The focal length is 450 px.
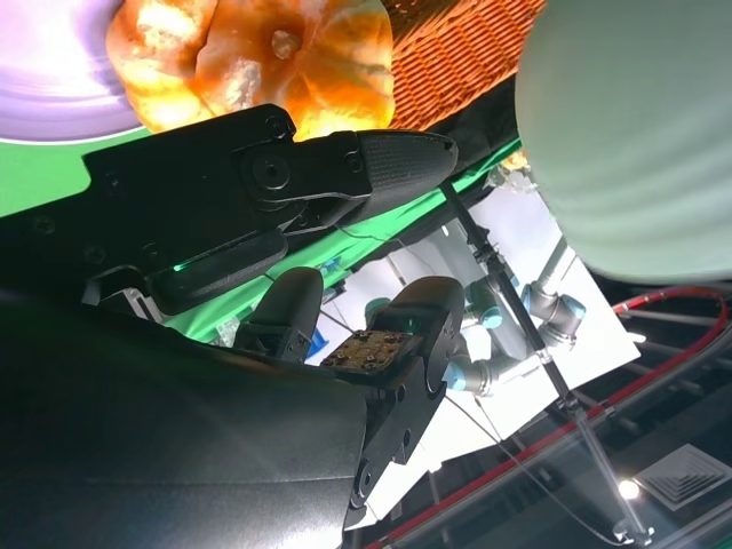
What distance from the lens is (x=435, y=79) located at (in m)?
0.413

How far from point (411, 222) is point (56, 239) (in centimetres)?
113.0

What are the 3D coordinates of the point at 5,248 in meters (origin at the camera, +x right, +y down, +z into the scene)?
(-0.054, -0.004, 0.064)

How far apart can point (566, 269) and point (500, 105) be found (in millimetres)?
1000

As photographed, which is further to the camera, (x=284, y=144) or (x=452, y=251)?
(x=452, y=251)

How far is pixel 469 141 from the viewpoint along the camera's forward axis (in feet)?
3.143

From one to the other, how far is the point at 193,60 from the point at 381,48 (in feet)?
0.367

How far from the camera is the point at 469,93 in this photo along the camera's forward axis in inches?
16.60

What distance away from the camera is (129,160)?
73mm

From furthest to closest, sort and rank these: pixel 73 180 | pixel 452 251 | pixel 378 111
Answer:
pixel 452 251 → pixel 73 180 → pixel 378 111

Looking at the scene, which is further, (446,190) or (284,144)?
(446,190)

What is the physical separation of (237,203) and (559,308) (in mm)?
1844

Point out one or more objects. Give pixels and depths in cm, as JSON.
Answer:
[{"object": "bread", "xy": [264, 58], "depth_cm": 25.1}]

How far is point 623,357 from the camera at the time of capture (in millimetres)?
1969

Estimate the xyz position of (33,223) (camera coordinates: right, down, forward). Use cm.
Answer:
(-5.1, -0.8, 6.6)

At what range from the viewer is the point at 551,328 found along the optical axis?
1785mm

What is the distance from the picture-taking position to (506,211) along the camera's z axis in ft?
6.624

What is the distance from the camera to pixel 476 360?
6.071 feet
